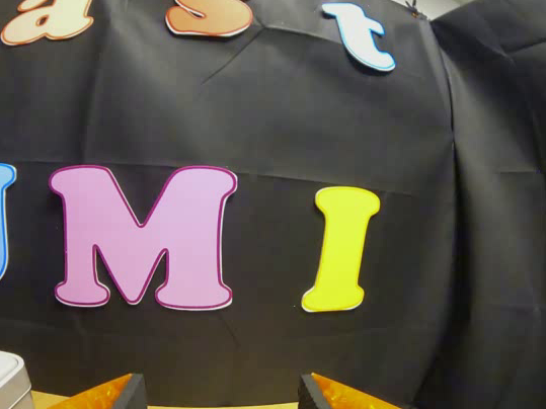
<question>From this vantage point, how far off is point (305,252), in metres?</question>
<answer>0.66 m</answer>
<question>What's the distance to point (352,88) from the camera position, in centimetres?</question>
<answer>70 cm</answer>
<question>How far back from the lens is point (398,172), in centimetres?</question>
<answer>74 cm</answer>
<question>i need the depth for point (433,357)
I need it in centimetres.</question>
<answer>80 cm</answer>
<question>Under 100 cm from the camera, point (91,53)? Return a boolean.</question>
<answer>true</answer>
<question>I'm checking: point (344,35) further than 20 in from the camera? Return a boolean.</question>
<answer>true</answer>
